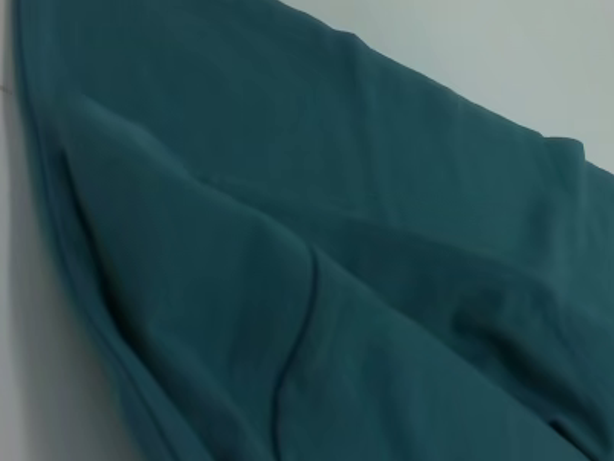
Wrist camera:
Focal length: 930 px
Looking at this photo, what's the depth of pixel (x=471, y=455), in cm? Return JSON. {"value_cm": 32.9}
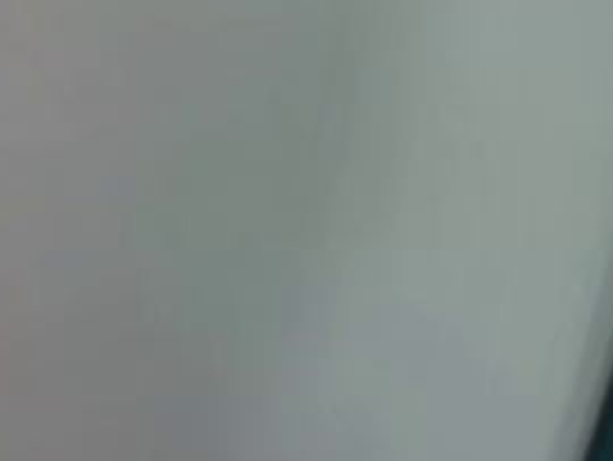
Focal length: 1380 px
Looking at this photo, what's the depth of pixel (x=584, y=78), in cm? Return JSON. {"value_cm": 24.5}
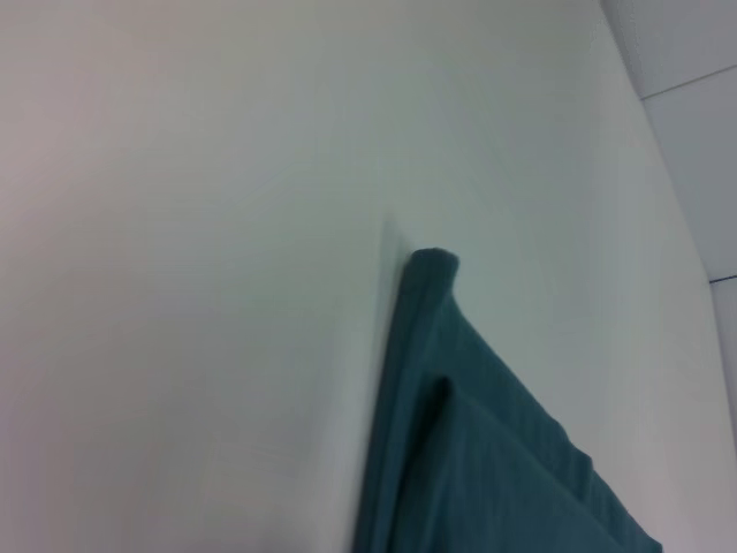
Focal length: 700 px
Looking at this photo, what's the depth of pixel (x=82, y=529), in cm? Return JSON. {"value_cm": 13.4}
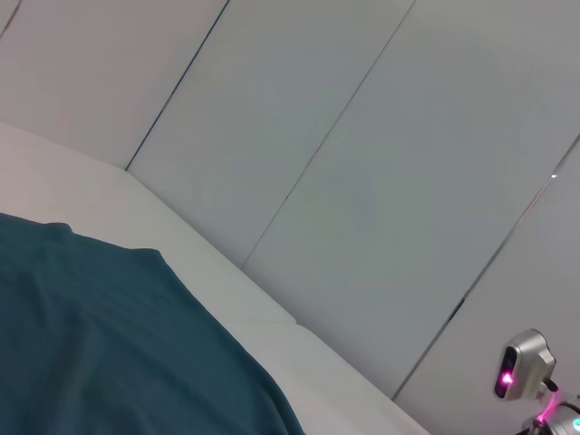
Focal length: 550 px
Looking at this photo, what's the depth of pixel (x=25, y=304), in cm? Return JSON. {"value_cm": 49.0}
